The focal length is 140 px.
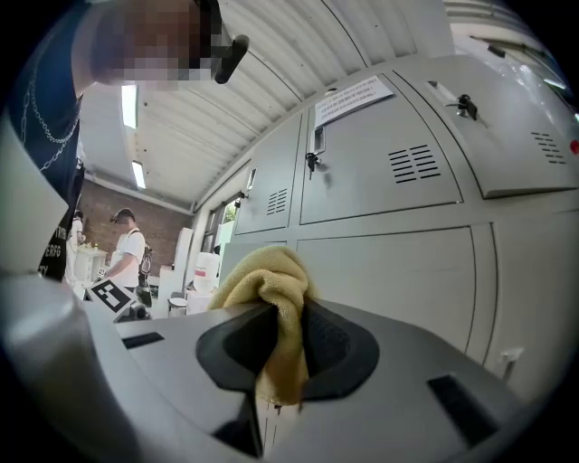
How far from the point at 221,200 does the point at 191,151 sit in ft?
4.53

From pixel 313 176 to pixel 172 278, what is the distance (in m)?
4.32

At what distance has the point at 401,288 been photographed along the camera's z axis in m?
0.13

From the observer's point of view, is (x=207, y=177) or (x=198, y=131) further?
(x=207, y=177)

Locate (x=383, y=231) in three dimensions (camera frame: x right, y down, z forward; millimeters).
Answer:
(124, 2, 165)

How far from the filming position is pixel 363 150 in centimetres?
21.4

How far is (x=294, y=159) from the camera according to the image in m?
0.35

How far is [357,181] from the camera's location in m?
0.21

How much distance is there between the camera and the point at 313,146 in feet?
1.01

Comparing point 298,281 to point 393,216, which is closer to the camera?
point 298,281

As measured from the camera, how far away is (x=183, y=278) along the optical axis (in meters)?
3.00

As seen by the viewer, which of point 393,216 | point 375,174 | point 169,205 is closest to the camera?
point 393,216

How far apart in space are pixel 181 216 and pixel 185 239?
121.3cm

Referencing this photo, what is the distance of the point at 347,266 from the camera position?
7.31 inches

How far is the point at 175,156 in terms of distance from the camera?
1984mm

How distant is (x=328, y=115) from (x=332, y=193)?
259 mm

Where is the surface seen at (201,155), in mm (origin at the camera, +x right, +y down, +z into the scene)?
(-1609, -1331, 2014)
